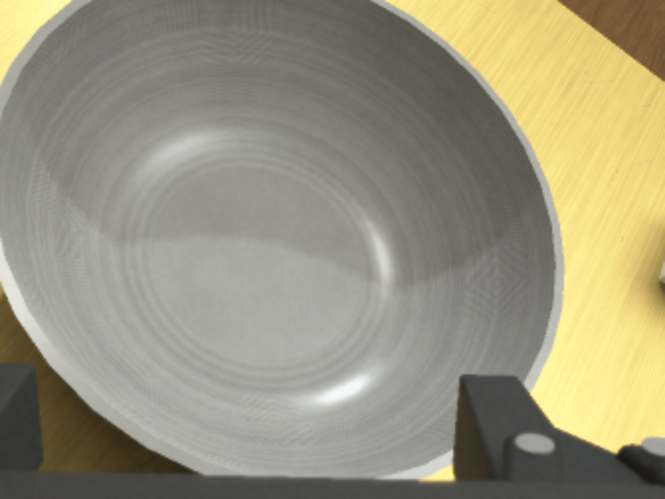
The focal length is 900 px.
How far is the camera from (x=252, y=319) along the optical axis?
264 millimetres

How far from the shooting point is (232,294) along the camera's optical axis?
0.872ft

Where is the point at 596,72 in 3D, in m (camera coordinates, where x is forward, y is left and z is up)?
(0.374, -0.109, 0.073)

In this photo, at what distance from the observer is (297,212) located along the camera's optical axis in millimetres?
287

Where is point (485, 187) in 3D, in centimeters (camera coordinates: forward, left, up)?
(28.6, -4.8, 2.0)

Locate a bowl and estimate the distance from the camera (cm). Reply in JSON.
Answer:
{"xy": [268, 220], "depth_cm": 28.2}

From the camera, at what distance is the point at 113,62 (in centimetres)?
26.2

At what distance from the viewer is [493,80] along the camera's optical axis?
0.351 metres

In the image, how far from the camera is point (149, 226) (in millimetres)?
266

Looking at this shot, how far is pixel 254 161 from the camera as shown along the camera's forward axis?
0.290 metres

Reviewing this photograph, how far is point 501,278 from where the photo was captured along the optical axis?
0.273 m
